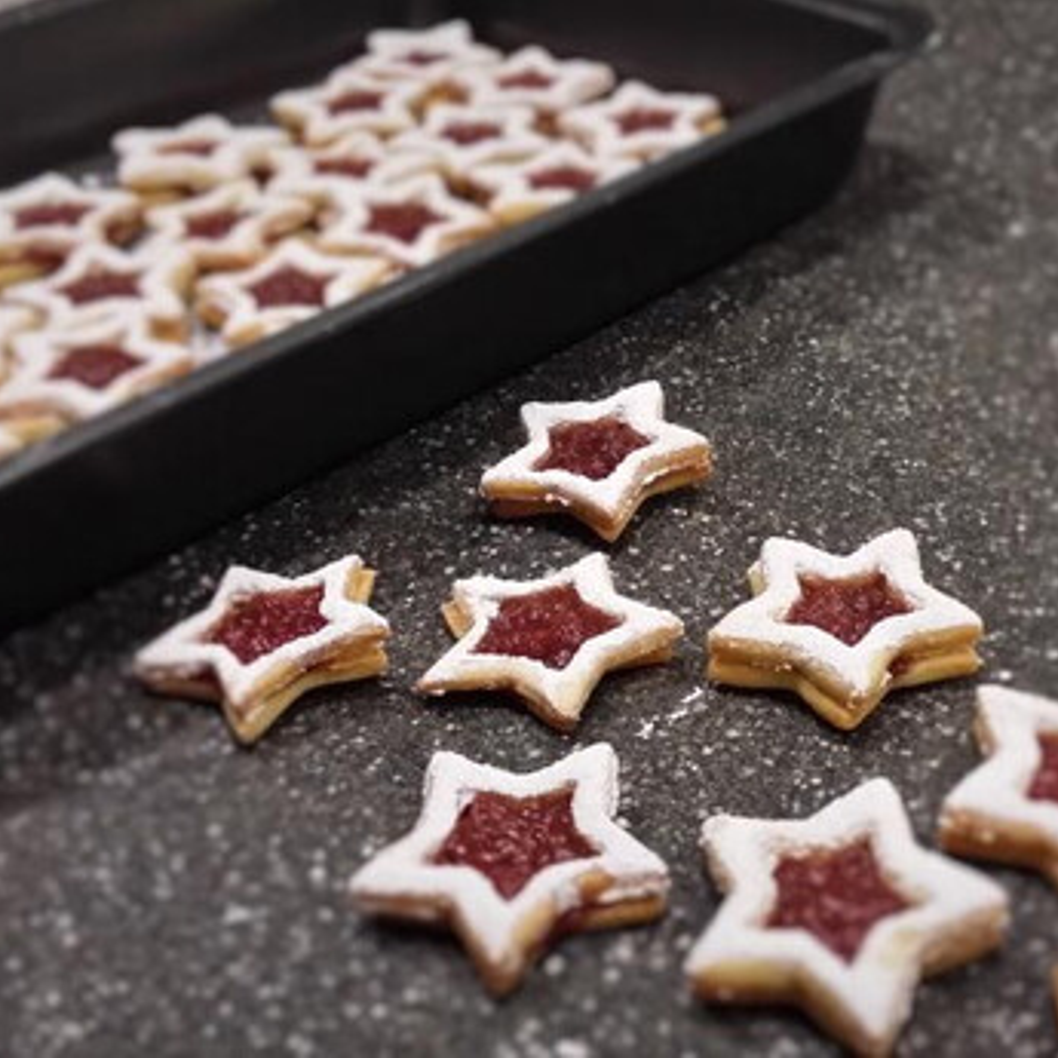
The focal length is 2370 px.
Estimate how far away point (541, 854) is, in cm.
38.6
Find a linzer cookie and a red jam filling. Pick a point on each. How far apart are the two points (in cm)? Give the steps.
Linzer cookie: at (516, 860), depth: about 38.5 cm
Red jam filling: at (513, 838), depth: about 38.9 cm
Gap in the image plane: about 0.3 cm
Depth gap = 38.9 - 38.5 = 0.4 cm
Distance = sqrt(gap in the image plane^2 + depth gap^2) = sqrt(0.3^2 + 0.4^2) = 0.5 cm
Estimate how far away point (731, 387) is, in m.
0.496
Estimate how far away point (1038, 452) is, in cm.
48.2
